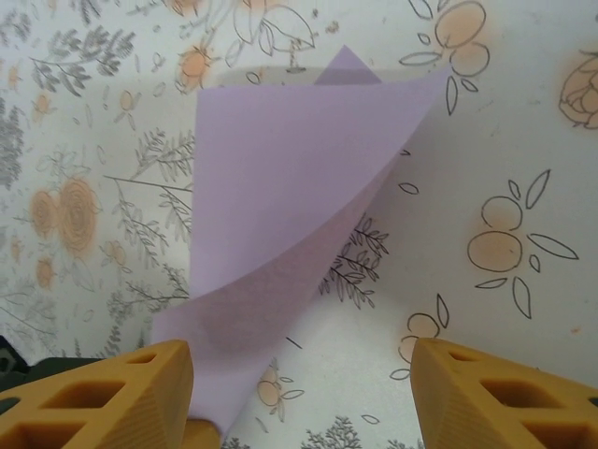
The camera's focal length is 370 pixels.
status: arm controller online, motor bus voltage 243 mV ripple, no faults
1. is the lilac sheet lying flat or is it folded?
folded over
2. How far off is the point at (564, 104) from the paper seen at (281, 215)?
8.6cm
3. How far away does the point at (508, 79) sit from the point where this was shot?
9.3cm
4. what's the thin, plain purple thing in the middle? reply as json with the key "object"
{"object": "sheet of paper"}
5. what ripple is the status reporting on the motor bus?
the motor bus ripple is reported as 243 mV.
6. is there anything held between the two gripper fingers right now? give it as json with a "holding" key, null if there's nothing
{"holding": null}
